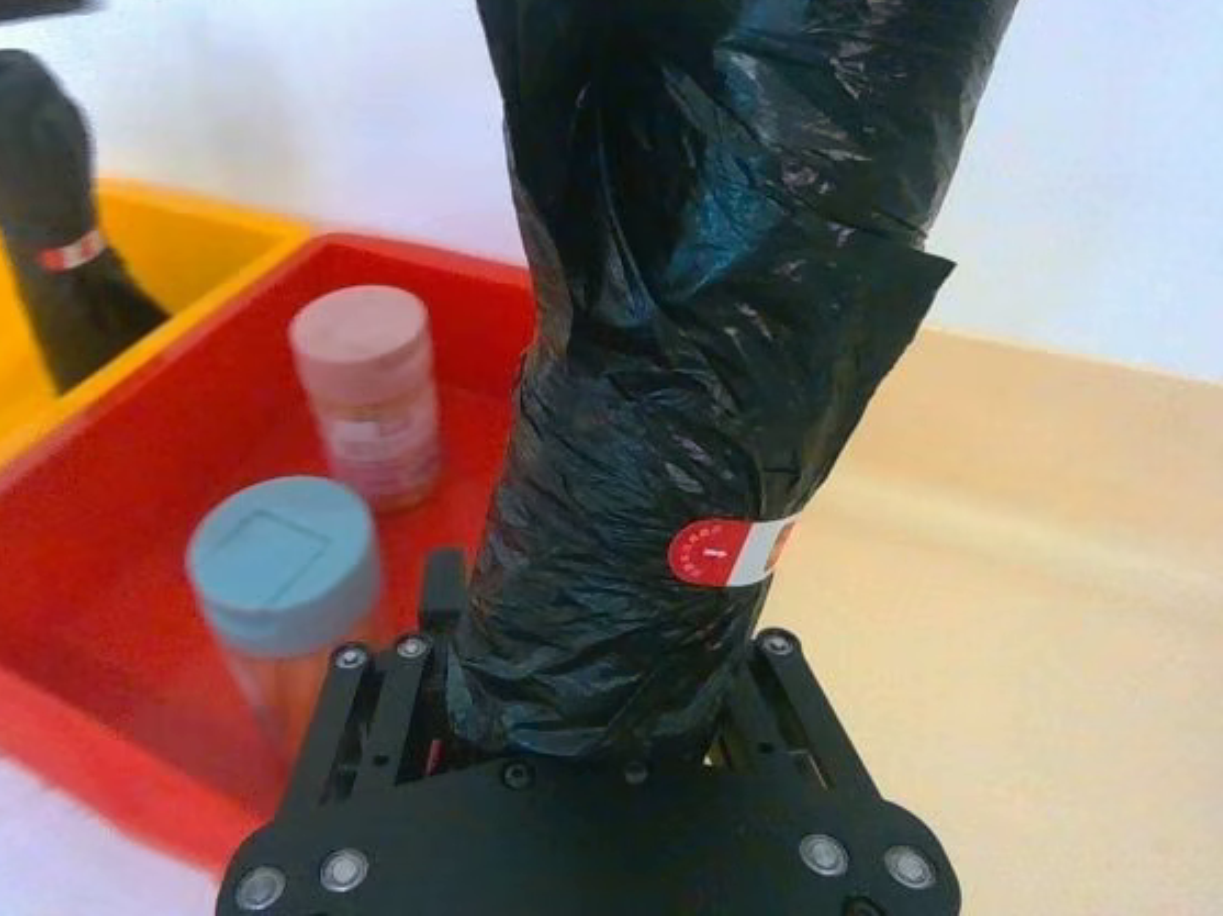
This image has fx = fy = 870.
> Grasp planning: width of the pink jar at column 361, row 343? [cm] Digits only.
4.7
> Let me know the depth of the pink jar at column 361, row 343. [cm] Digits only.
30.9
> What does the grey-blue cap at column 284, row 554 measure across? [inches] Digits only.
1.9
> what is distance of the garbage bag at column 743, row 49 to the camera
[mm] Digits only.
76
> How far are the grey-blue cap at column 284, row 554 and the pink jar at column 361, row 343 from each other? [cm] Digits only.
9.9
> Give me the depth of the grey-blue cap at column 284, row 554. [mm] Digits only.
231
